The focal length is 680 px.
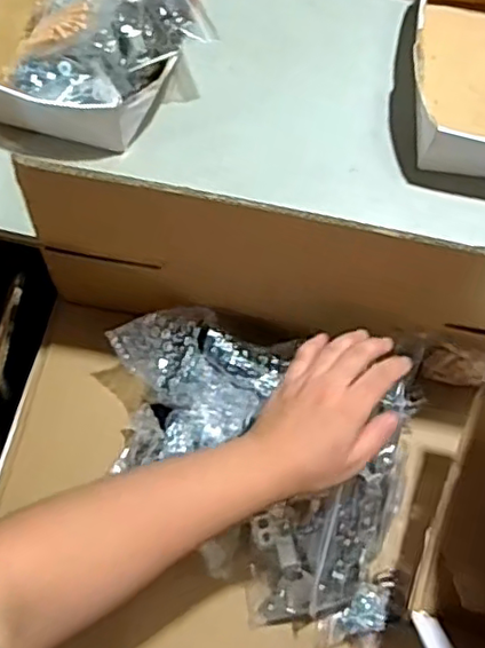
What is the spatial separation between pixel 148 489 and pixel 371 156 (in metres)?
0.420

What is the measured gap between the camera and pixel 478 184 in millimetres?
665

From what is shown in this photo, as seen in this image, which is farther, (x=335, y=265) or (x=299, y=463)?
(x=335, y=265)

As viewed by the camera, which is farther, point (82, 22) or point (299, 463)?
point (82, 22)

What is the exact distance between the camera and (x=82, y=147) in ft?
2.300

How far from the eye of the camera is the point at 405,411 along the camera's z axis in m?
0.656

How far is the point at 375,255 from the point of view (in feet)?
2.265

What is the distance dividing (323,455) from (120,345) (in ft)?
0.769

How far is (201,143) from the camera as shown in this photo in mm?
690

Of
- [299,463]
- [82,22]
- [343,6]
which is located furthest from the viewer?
[343,6]

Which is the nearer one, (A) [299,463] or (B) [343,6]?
(A) [299,463]

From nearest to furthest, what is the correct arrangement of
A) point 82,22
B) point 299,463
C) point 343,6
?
point 299,463 < point 82,22 < point 343,6

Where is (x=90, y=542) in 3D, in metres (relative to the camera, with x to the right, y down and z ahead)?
(-0.086, 0.121, 0.404)

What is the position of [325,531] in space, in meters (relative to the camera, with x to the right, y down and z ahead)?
(0.071, 0.171, 0.598)

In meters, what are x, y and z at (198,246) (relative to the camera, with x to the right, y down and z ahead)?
(-0.045, -0.083, 0.691)

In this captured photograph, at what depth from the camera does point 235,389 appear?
25.14 inches

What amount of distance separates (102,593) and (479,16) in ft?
2.289

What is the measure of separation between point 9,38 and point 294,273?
0.397m

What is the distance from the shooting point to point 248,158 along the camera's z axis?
2.275 ft

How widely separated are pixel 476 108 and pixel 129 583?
585 mm

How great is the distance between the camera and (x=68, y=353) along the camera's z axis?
2.323 feet

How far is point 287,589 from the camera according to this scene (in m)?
0.628
